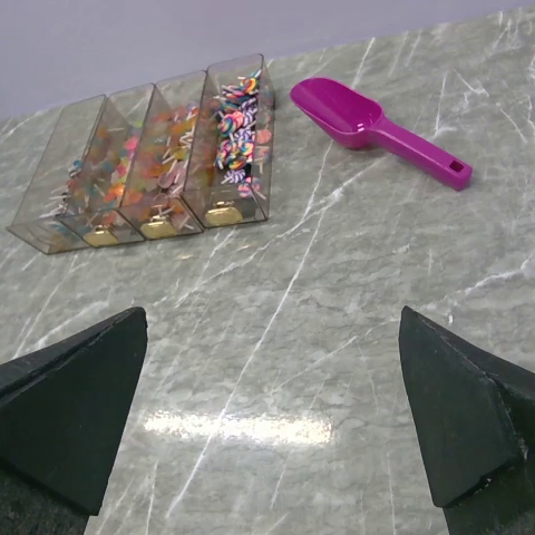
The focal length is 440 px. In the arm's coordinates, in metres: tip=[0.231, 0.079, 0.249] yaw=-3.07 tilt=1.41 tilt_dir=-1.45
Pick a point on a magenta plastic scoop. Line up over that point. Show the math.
Magenta plastic scoop: pixel (352, 119)
Going straight down, the gripper lands at: (377, 435)
Gap right in the image ≈ 0.008 m, after correcting for the viewing angle (in raw pixels, the point is left of the landing spot)
Gap up in the image ≈ 0.338 m
Image right, in the arm's axes = (cos(yaw), sin(yaw)) = (cos(-3.07), sin(-3.07)) = (-0.997, -0.072)
Image up, in the arm's axes = (-sin(yaw), cos(yaw)) = (0.072, -0.997)
Move = gap right × image right + gap up × image up = 0.008 × (-0.997, -0.072) + 0.338 × (0.072, -0.997) = (0.016, -0.338) m
Goal = tip + move = (0.231, 0.079) + (0.016, -0.338) = (0.247, -0.259) m
Length of the move = √(0.016² + (-0.338)²) = 0.338 m
Lined up already (within 0.02 m)? 0.338 ≥ 0.02, so no
